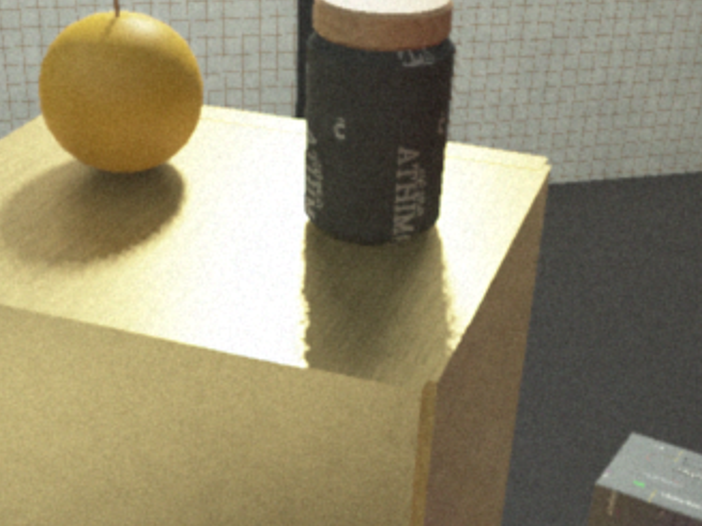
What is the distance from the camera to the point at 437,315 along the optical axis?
1.612 ft

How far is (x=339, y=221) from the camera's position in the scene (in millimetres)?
538

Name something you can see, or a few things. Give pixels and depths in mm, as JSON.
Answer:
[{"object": "jar", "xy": [377, 110], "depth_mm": 513}]

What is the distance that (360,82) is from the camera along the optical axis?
1.670ft

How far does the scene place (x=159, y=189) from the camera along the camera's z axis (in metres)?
0.593
